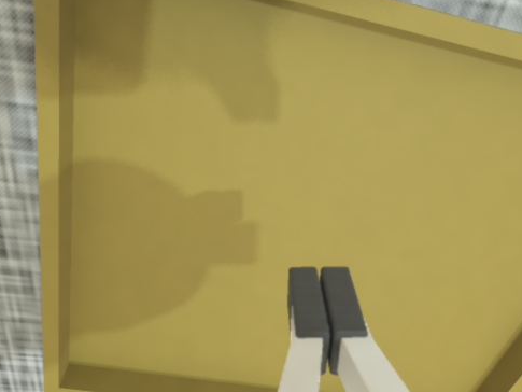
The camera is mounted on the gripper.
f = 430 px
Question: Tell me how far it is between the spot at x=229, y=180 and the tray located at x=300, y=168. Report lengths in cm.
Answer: A string stretched from the spot at x=229, y=180 to the tray located at x=300, y=168 would measure 2.7 centimetres.

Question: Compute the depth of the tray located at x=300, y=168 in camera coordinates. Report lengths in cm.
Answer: The tray located at x=300, y=168 appears at a camera distance of 16.2 centimetres.

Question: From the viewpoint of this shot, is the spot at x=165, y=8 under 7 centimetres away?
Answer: Nope.

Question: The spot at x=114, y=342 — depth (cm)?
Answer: Seen from the camera, the spot at x=114, y=342 lies at a depth of 20.5 centimetres.

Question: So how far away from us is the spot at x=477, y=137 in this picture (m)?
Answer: The range from the camera to the spot at x=477, y=137 is 0.158 metres.

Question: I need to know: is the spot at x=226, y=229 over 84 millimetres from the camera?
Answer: Yep.

